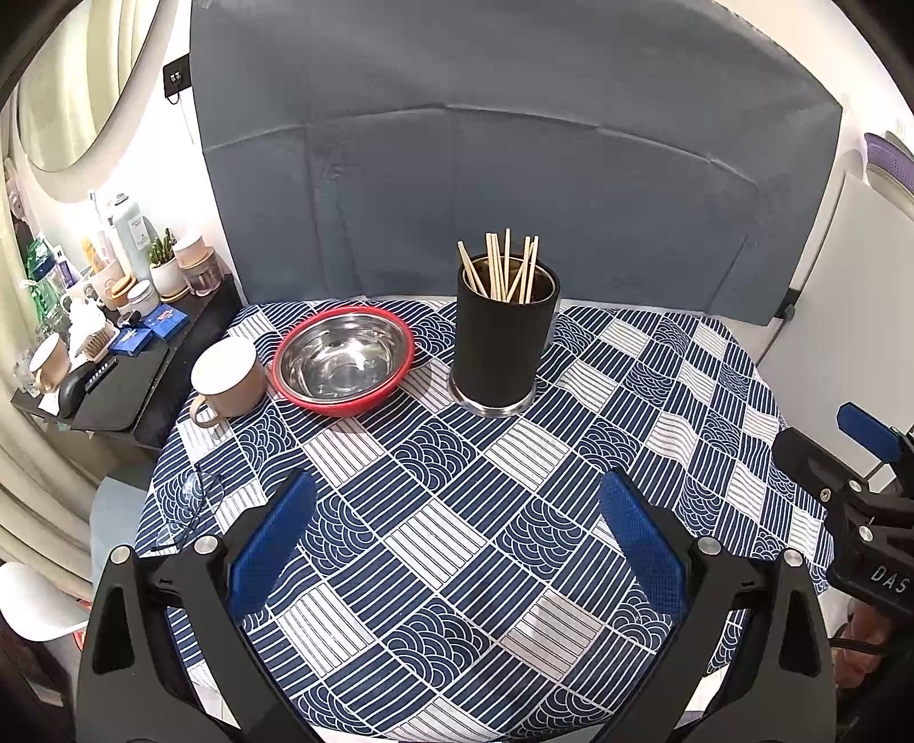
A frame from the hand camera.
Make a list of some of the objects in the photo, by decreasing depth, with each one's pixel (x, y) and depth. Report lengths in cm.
- beige mug: [229, 378]; 36.9 cm
- black cylindrical container: [498, 348]; 36.1 cm
- eyeglasses: [198, 485]; 33.2 cm

